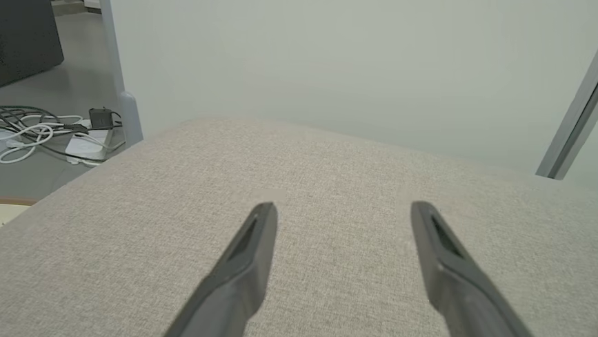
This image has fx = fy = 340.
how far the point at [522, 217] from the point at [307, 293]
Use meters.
Best guess: 0.232 m.
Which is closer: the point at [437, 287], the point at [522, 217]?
The point at [437, 287] is closer to the camera.
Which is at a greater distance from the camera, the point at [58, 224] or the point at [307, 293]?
That would be the point at [58, 224].
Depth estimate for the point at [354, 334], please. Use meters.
I'd estimate 0.192 m.
